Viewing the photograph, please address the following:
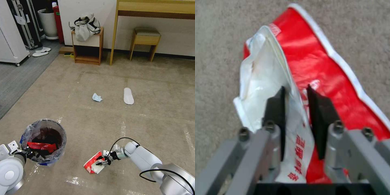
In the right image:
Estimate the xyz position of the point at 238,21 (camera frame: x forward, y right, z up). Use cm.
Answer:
(16.7, -7.0, 7.4)

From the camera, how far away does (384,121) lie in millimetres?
115

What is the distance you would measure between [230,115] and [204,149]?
0.108 ft

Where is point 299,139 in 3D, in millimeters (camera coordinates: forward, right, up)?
(113, 6, -27)

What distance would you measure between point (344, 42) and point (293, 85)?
69 mm

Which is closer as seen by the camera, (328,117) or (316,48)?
(328,117)

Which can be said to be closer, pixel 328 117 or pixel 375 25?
pixel 328 117

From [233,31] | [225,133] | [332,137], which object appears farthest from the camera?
[233,31]

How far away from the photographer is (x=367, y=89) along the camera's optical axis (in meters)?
0.125

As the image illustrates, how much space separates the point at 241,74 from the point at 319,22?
0.098 meters

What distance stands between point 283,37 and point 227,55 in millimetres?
70

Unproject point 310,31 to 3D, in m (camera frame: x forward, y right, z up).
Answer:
(0.139, 0.019, 0.052)

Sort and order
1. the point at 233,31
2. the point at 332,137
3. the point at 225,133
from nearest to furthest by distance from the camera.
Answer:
the point at 332,137
the point at 225,133
the point at 233,31

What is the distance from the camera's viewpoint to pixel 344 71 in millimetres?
127

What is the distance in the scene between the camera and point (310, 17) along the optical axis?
0.143 meters

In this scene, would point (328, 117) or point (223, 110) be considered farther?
point (223, 110)

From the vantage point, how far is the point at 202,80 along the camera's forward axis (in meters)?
0.145

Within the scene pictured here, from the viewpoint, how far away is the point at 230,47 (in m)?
0.155

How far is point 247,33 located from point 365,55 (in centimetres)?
13.5

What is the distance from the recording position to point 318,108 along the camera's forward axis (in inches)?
3.86

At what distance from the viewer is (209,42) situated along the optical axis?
0.530ft

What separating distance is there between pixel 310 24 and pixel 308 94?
0.058 metres

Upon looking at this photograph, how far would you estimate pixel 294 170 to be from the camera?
4.40 inches
